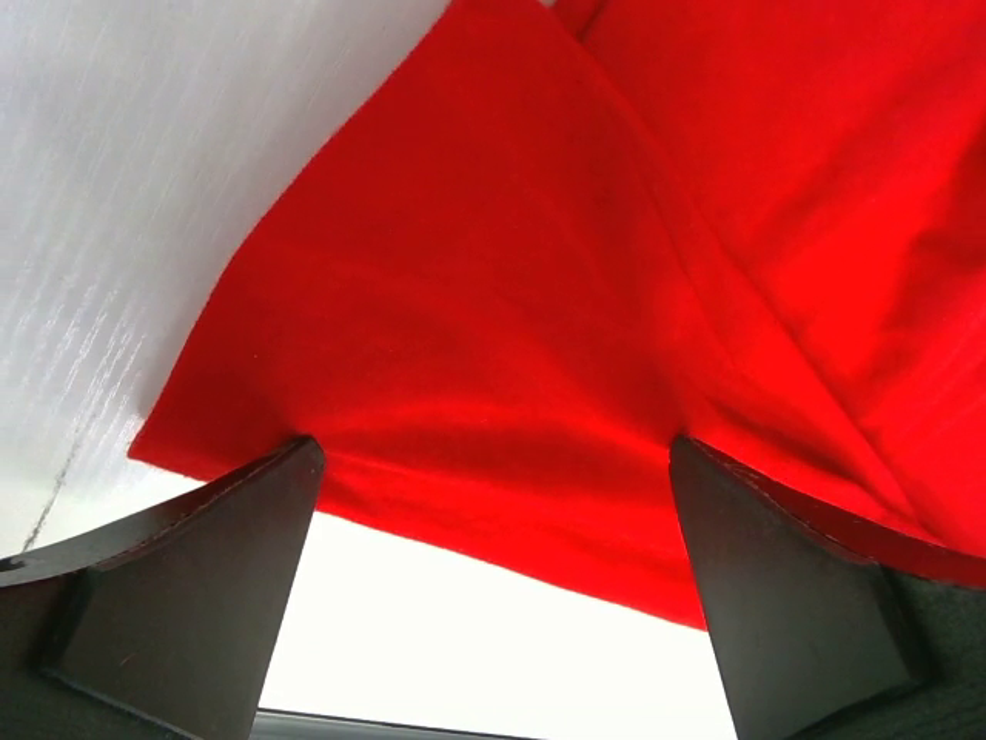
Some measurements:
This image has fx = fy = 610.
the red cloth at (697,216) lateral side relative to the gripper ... Right
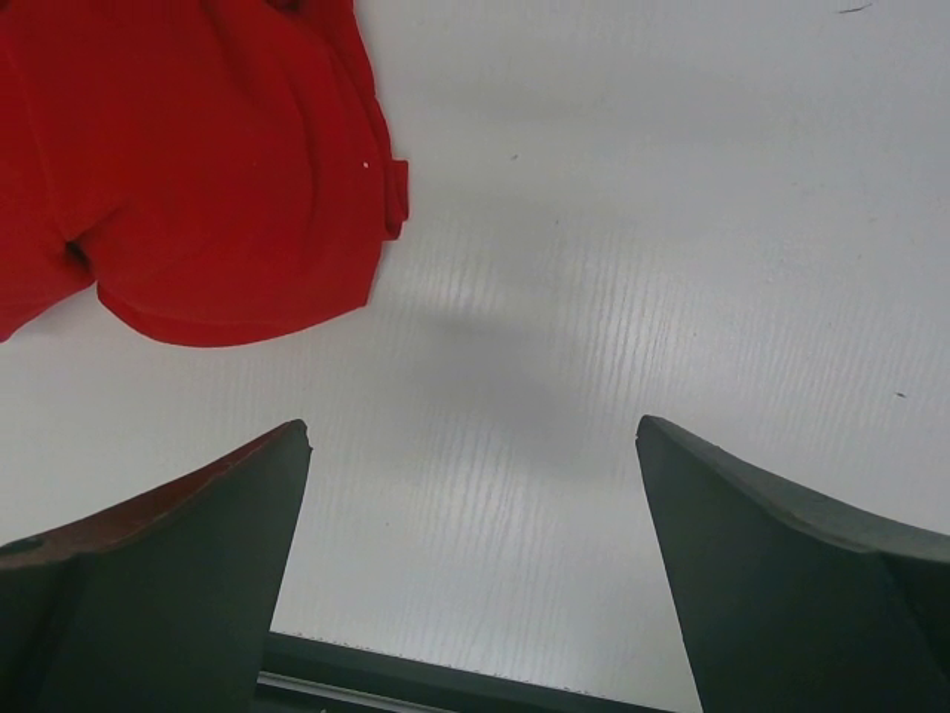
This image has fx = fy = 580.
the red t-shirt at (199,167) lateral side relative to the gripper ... Left
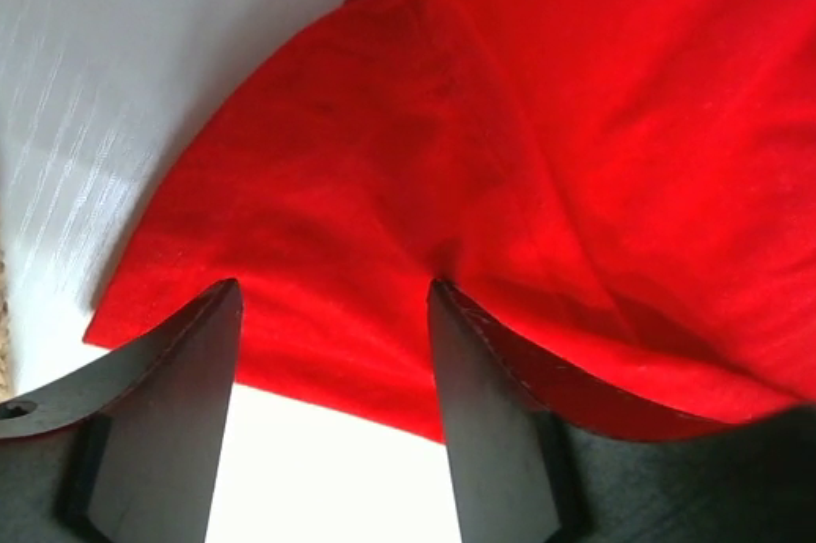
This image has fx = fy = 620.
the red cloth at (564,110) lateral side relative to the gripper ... Right
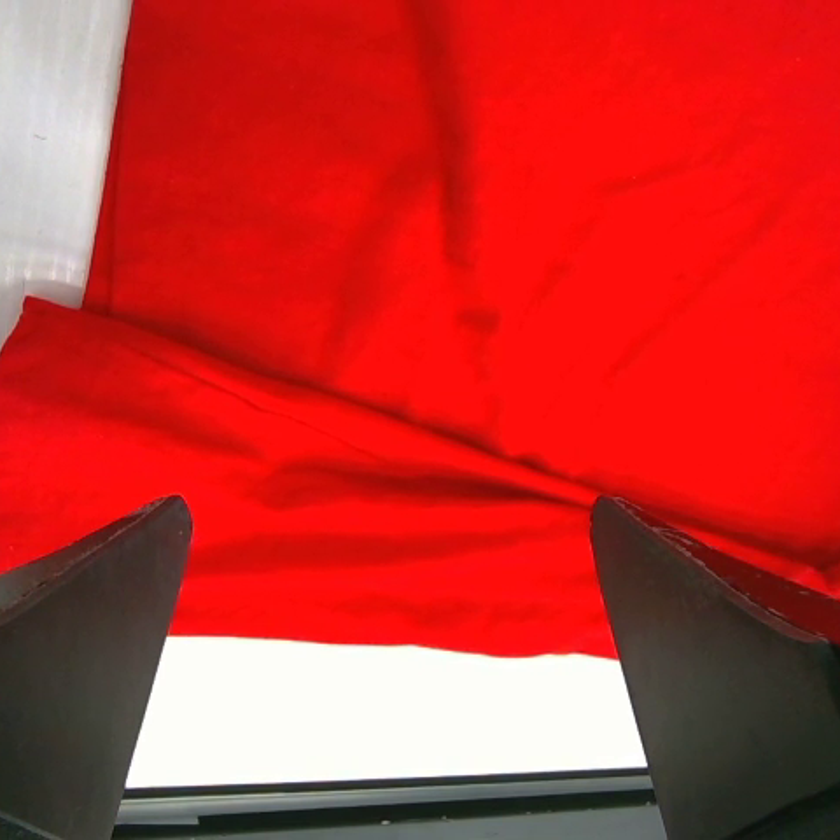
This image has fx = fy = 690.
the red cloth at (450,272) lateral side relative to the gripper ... Right
